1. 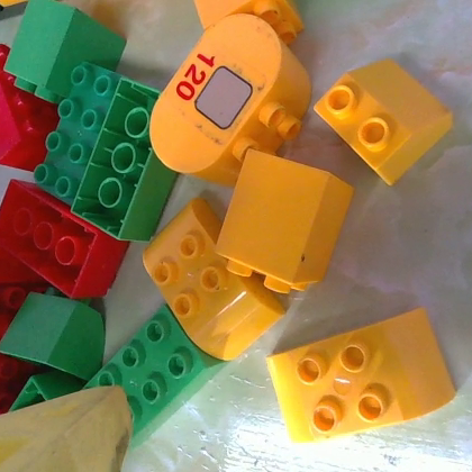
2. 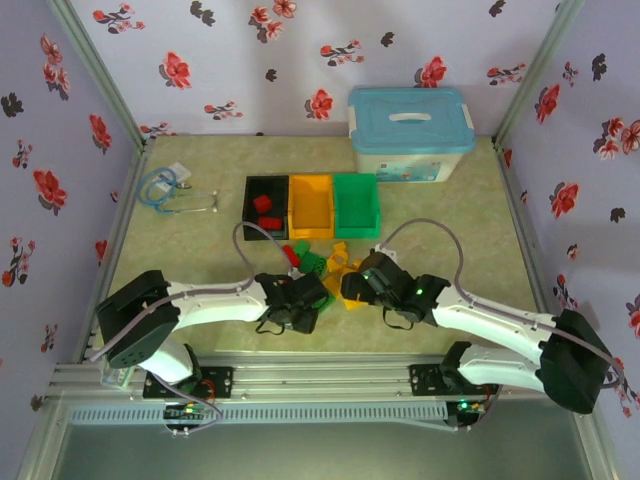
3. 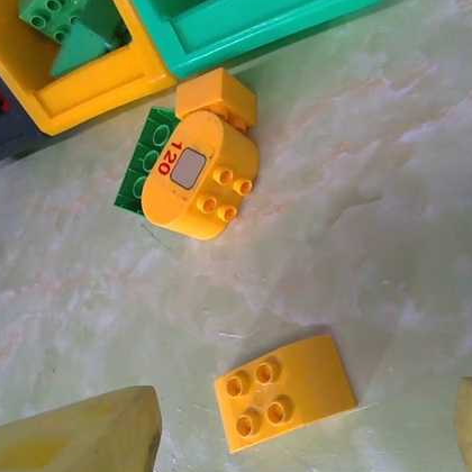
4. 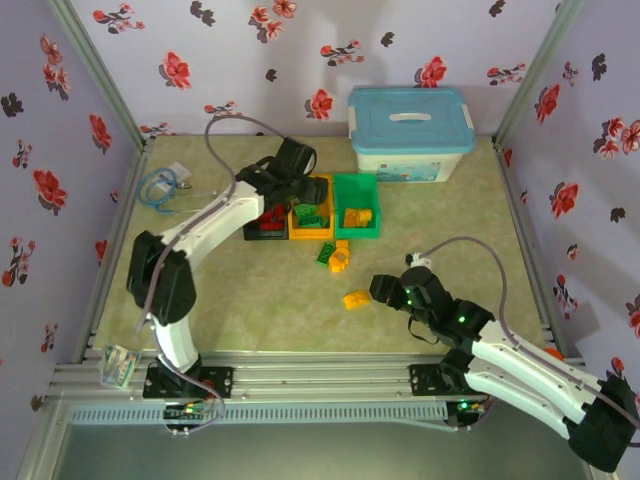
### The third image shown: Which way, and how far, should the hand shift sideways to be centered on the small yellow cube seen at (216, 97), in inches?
1.7 inches to the left, roughly.

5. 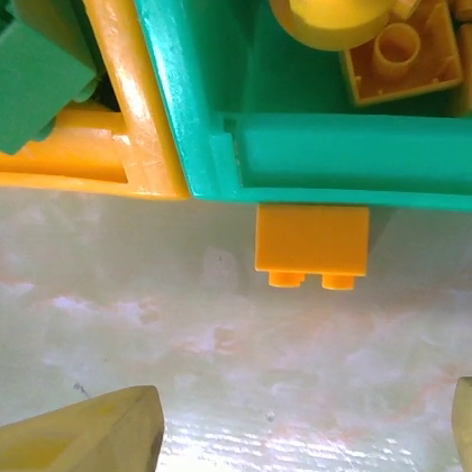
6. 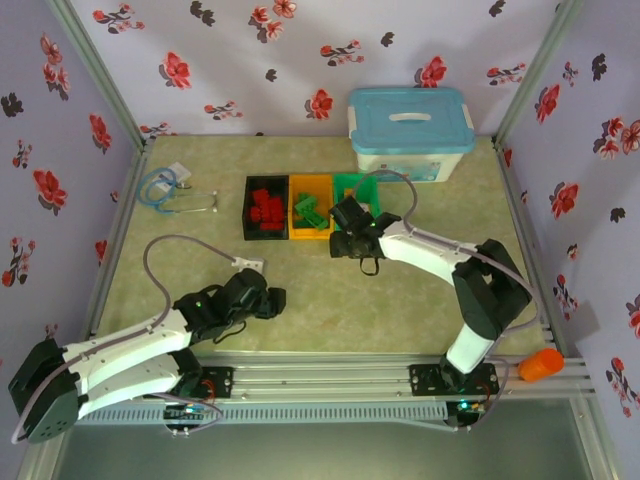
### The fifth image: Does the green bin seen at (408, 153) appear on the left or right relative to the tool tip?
Right for the green bin seen at (408, 153).

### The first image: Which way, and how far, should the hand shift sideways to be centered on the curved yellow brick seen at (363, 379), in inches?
Probably 0.8 inches to the right.

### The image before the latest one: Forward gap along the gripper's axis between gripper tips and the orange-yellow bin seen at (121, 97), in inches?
Around 1.5 inches forward.

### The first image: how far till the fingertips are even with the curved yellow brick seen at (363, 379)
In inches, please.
That'd be 1.6 inches.

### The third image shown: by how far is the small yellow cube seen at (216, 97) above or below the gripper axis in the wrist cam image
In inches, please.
Target offset 1.6 inches up.

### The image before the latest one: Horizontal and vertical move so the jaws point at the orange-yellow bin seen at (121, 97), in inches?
That's 1.7 inches to the left and 2.3 inches up.

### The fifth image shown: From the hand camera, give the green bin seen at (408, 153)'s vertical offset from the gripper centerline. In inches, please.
1.7 inches up relative to the gripper axis.

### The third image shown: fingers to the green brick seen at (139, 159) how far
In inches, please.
Roughly 8.2 inches.

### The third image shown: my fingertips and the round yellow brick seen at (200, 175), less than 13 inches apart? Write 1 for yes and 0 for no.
1

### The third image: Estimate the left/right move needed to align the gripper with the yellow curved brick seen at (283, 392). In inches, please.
I'd say 0.3 inches to the left.

